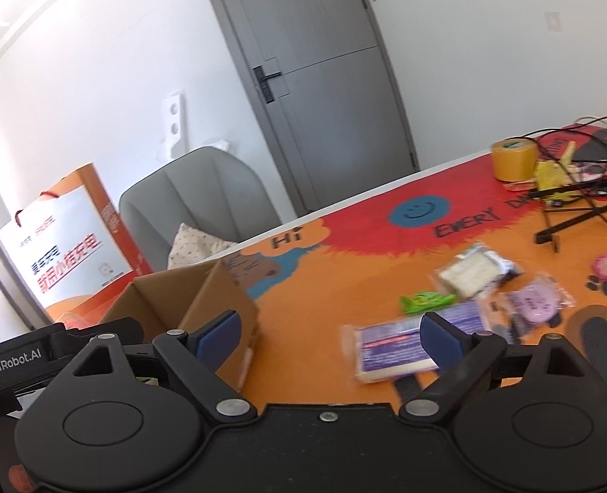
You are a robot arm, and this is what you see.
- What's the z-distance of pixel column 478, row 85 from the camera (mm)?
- Around 948 mm.
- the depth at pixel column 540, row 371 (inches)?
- 2.4 in from the camera.
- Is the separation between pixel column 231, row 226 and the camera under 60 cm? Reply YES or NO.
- NO
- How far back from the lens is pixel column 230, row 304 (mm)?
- Approximately 299 mm.
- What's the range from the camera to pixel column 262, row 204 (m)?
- Looks like 0.981 m.
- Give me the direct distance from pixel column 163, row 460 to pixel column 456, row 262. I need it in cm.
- They're about 30.8 cm apart.
